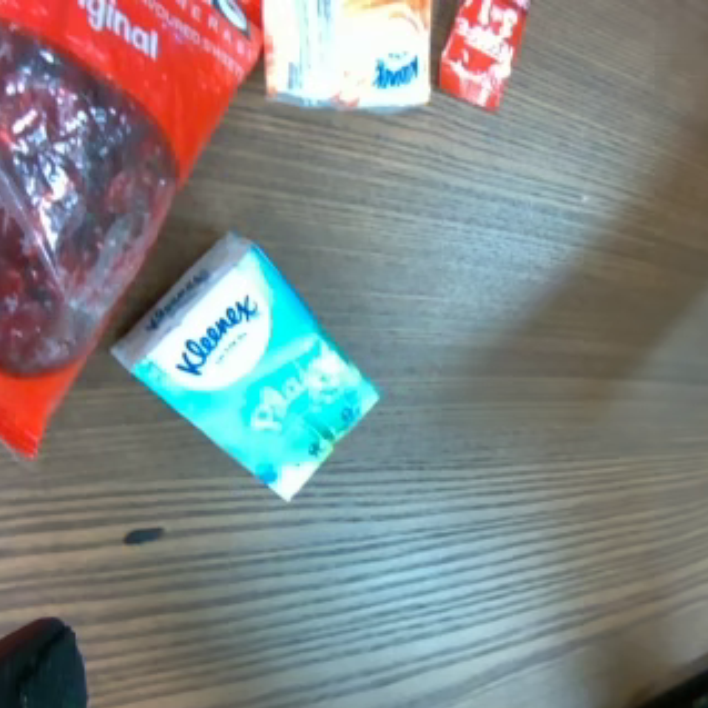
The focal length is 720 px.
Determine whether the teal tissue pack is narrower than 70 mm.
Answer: Yes.
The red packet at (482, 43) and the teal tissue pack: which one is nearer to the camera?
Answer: The teal tissue pack.
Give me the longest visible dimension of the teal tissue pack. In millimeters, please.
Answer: 72 mm.
